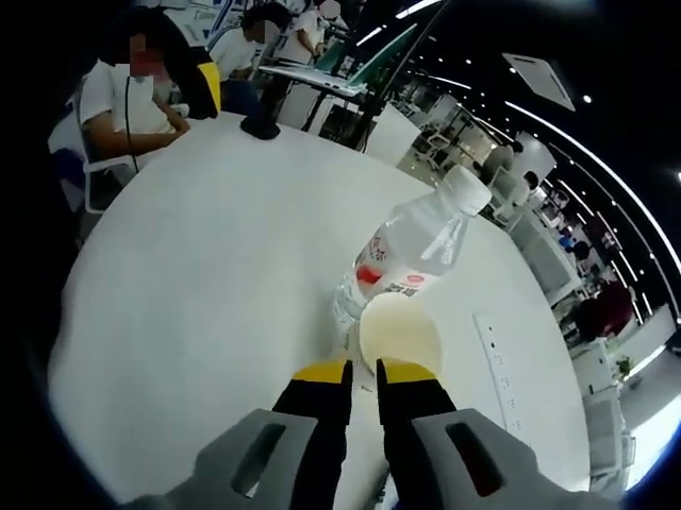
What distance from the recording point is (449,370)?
0.879 ft

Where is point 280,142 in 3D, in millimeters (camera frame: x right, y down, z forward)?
(-180, -268, 442)

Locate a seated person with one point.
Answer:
(123, 91)

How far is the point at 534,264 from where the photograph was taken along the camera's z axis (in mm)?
779

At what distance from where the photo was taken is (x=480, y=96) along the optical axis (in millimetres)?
3702

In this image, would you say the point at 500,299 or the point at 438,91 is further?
the point at 438,91

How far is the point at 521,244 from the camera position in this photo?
0.847 metres

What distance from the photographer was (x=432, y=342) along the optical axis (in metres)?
0.165

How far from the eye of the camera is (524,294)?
0.582 m

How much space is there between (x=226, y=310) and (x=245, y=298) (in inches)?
1.00

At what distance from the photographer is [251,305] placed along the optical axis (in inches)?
8.10

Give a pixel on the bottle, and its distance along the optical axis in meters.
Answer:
(410, 255), 0.167 meters

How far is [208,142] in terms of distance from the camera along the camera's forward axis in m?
0.328

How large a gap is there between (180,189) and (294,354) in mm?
278

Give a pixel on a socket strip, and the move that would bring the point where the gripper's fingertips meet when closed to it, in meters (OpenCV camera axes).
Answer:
(492, 356), offset (0.225, 0.117, 0.198)

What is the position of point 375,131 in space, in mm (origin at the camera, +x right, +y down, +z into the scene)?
(140, -1159, 1783)

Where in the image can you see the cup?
(399, 327)

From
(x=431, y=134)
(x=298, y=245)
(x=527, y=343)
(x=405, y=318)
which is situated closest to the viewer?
(x=405, y=318)

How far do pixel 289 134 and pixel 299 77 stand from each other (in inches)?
6.27

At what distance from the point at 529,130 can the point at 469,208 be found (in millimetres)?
5567

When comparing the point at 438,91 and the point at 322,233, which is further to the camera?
the point at 438,91
